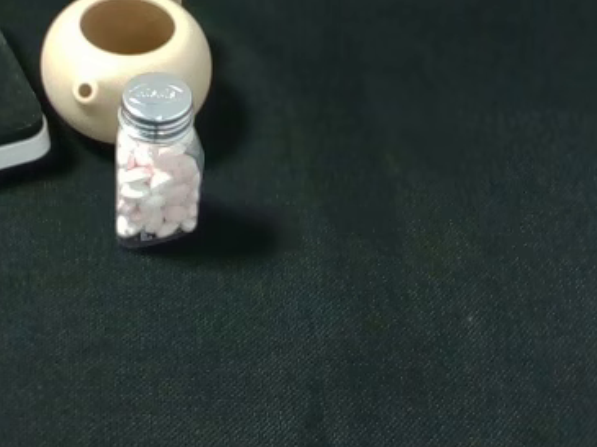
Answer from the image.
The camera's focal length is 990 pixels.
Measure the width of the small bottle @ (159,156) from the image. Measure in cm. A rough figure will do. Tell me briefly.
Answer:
The width of the small bottle @ (159,156) is 4 cm.
